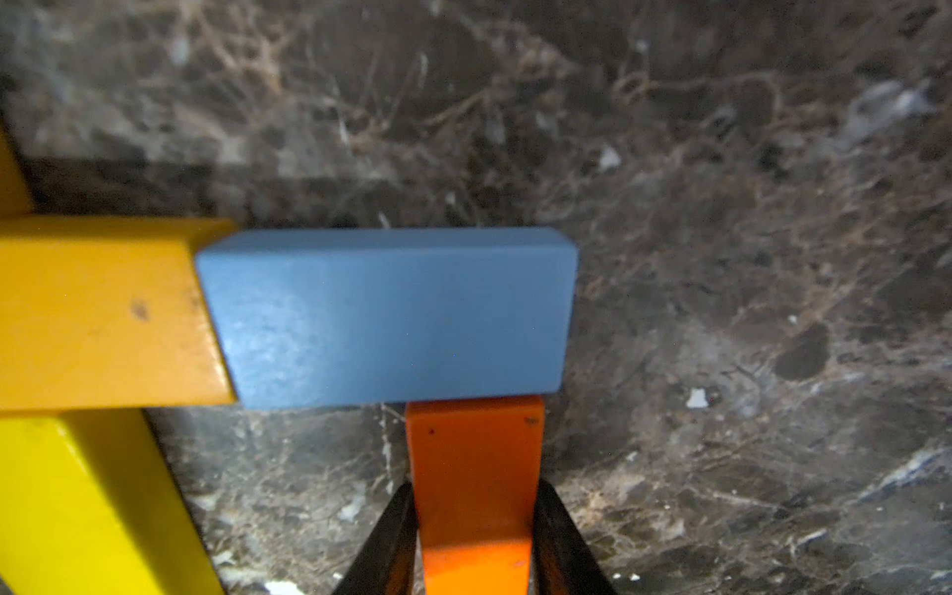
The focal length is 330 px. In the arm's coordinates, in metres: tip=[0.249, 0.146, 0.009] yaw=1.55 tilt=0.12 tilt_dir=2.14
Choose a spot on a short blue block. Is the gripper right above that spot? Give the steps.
Short blue block: at (386, 320)
Spot straight below the gripper: (473, 492)
Error right in the picture ≈ -0.017 m
Error up in the picture ≈ 0.059 m
Picture right, in the arm's axes = (cos(yaw), sin(yaw)) = (cos(1.55), sin(1.55)) = (0.021, 1.000)
Picture up, in the arm's axes = (-sin(yaw), cos(yaw)) = (-1.000, 0.021)
Move = error right * picture right + error up * picture up = -0.017 * (0.021, 1.000) + 0.059 * (-1.000, 0.021) = (-0.059, -0.016) m
Target = tip + move = (0.249, 0.146) + (-0.059, -0.016) = (0.190, 0.130) m
Length of the move = sqrt((-0.059)^2 + (-0.016)^2) = 0.061 m
Lined up (within 0.02 m)? 0.061 >= 0.02, so no
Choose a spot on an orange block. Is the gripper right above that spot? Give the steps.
Orange block: at (476, 463)
Spot straight below the gripper: (473, 492)
Error right in the picture ≈ 0.000 m
Error up in the picture ≈ 0.021 m
Picture right, in the arm's axes = (cos(yaw), sin(yaw)) = (cos(1.55), sin(1.55)) = (0.021, 1.000)
Picture up, in the arm's axes = (-sin(yaw), cos(yaw)) = (-1.000, 0.021)
Move = error right * picture right + error up * picture up = 0.000 * (0.021, 1.000) + 0.021 * (-1.000, 0.021) = (-0.021, 0.000) m
Target = tip + move = (0.249, 0.146) + (-0.021, 0.000) = (0.228, 0.146) m
Length of the move = sqrt((-0.021)^2 + 0.000^2) = 0.021 m
Lined up (within 0.02 m)? 0.021 >= 0.02, so no
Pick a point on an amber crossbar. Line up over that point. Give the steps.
Amber crossbar: at (103, 315)
Spot straight below the gripper: (473, 492)
Error right in the picture ≈ -0.060 m
Error up in the picture ≈ 0.062 m
Picture right, in the arm's axes = (cos(yaw), sin(yaw)) = (cos(1.55), sin(1.55)) = (0.021, 1.000)
Picture up, in the arm's axes = (-sin(yaw), cos(yaw)) = (-1.000, 0.021)
Move = error right * picture right + error up * picture up = -0.060 * (0.021, 1.000) + 0.062 * (-1.000, 0.021) = (-0.063, -0.059) m
Target = tip + move = (0.249, 0.146) + (-0.063, -0.059) = (0.186, 0.087) m
Length of the move = sqrt((-0.063)^2 + (-0.059)^2) = 0.086 m
Lined up before moving (within 0.02 m)? 0.086 >= 0.02, so no
